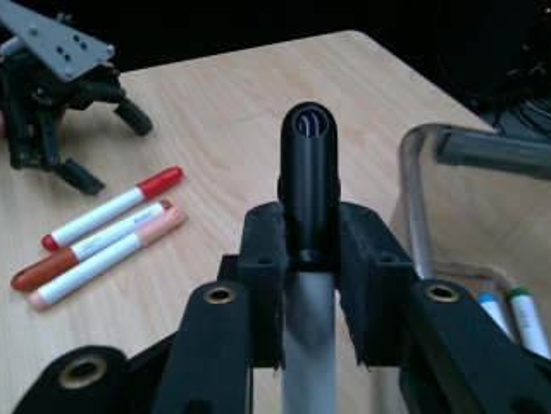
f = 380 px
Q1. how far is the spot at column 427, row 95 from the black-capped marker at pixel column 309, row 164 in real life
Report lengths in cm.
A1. 48.2 cm

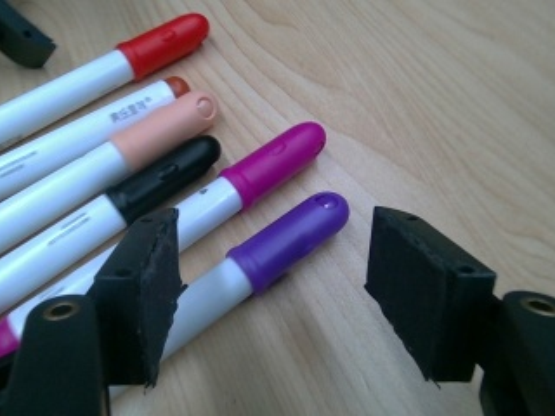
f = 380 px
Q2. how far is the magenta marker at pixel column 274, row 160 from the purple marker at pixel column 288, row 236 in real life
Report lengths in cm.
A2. 3.1 cm

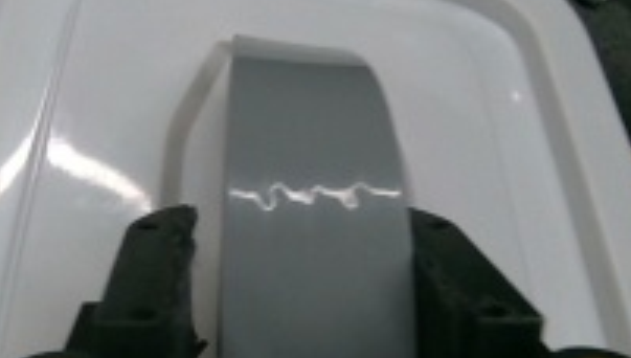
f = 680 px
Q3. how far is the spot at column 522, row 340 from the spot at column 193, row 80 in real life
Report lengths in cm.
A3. 14.3 cm

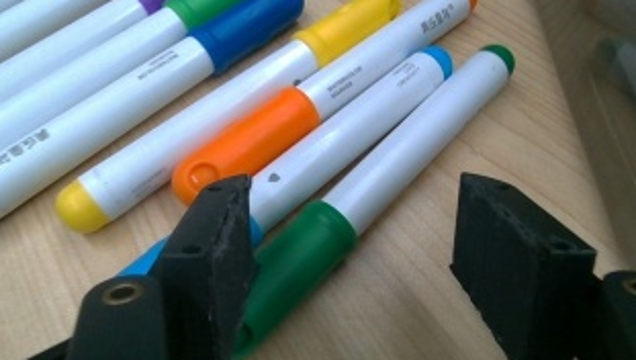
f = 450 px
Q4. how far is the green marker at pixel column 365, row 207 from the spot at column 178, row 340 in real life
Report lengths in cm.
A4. 6.7 cm

